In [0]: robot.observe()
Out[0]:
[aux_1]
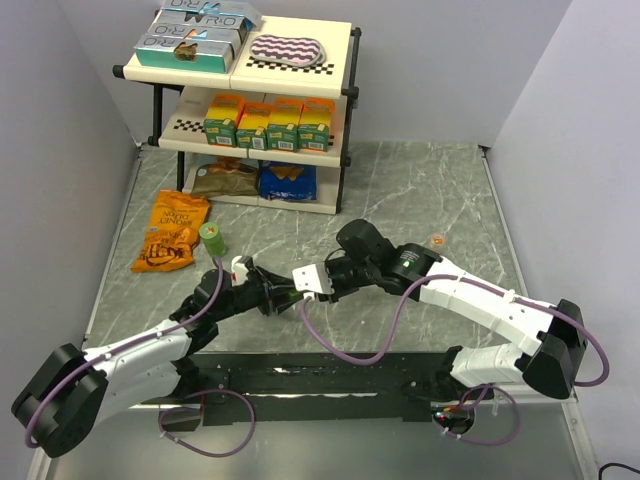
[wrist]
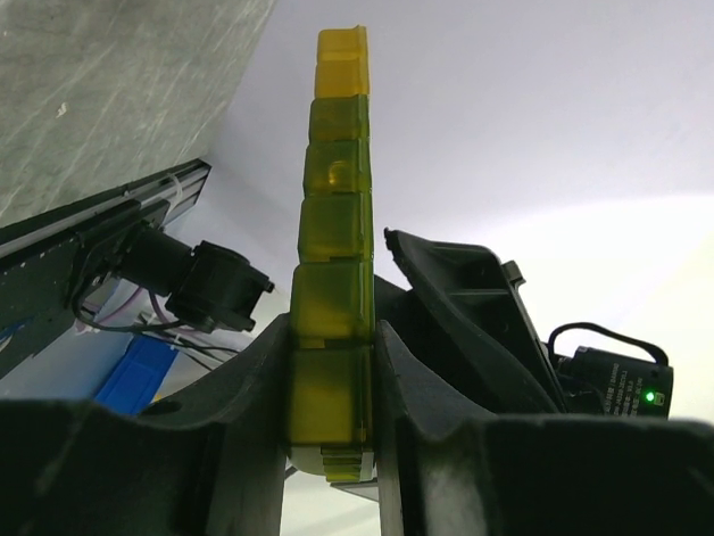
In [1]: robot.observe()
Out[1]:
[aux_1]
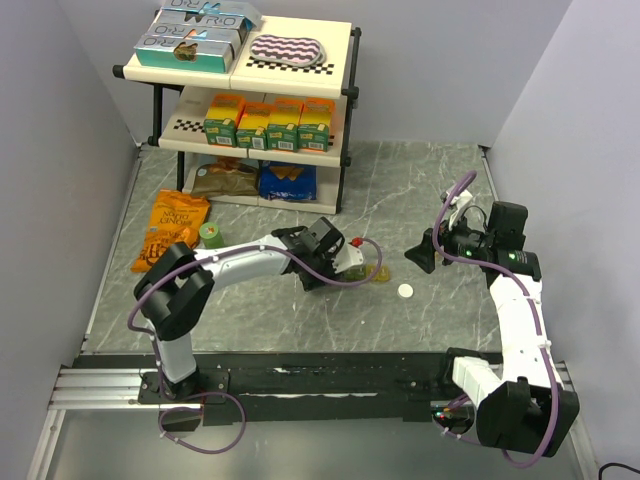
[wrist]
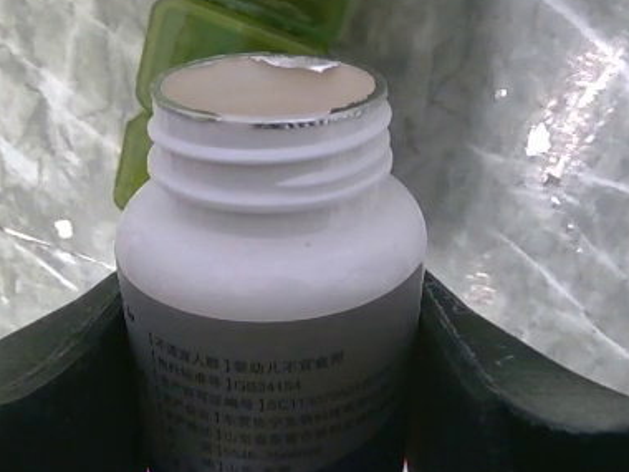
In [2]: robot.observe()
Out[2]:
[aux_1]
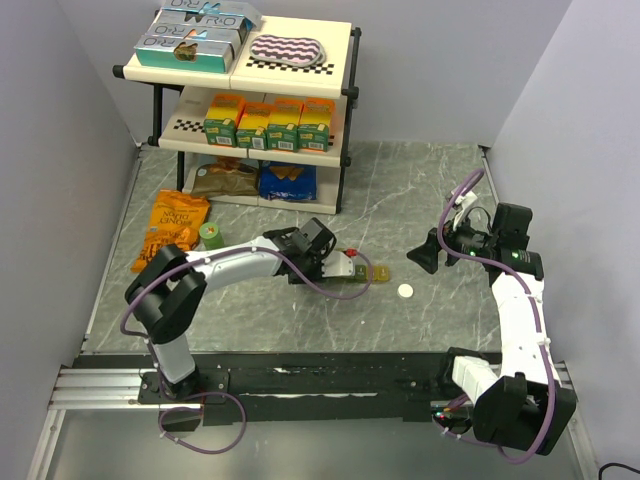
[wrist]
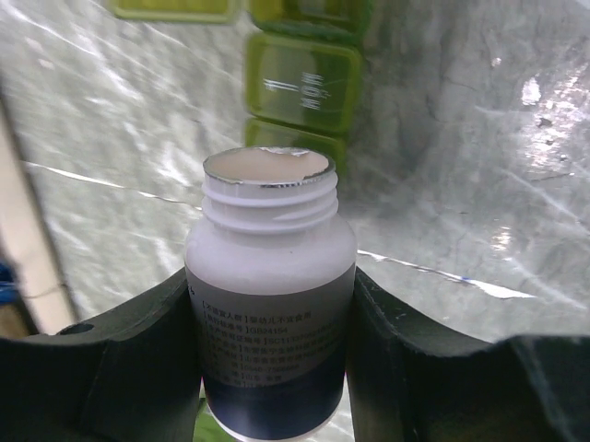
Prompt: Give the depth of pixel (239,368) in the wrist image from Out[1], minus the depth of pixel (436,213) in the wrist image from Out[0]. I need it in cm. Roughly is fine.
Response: -68

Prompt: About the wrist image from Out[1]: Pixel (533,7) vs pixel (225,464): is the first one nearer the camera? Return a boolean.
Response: false

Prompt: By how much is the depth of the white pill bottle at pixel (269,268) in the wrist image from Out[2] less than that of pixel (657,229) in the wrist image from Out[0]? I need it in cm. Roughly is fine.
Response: 71

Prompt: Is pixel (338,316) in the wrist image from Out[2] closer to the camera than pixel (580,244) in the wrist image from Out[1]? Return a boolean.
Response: true

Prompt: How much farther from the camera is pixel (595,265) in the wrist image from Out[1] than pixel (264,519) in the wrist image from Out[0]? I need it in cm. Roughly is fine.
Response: 8

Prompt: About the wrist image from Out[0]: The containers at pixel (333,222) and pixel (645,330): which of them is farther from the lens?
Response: pixel (645,330)

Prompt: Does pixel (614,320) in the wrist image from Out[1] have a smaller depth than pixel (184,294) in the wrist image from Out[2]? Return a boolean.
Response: false

